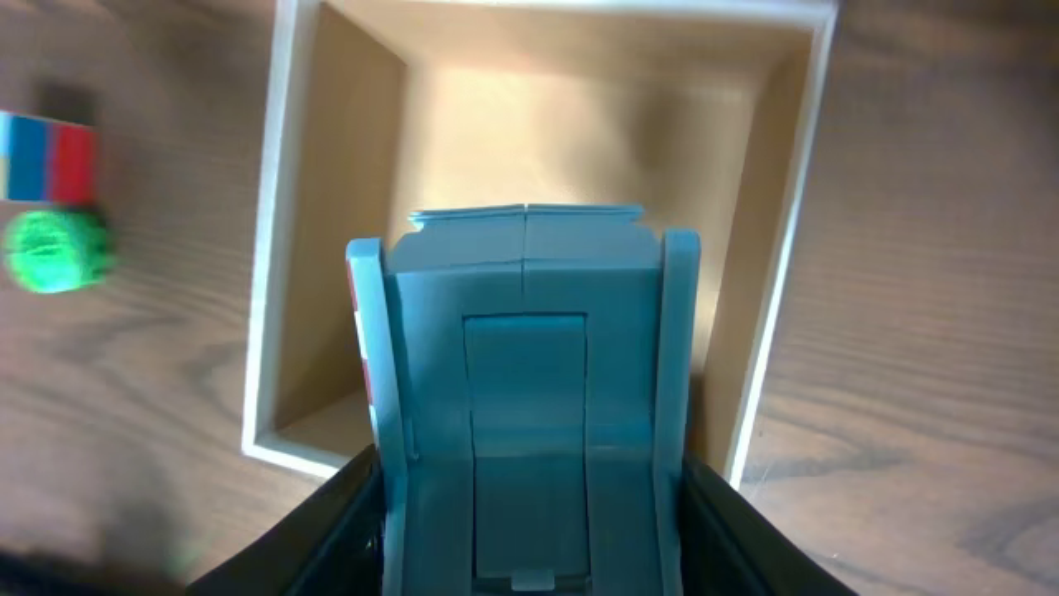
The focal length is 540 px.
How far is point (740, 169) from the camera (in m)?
0.26
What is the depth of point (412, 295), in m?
0.07
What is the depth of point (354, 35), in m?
0.23
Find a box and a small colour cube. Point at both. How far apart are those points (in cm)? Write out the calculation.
Box: at (454, 105), depth ≈ 28.6 cm
Small colour cube: at (45, 146), depth ≈ 31.3 cm
Offset in the image plane ≈ 24.5 cm
Depth offset = 31.3 - 28.6 = 2.7 cm
Total distance = √(offset in the image plane² + depth offset²) = √(24.5² + 2.7²) = 24.6 cm
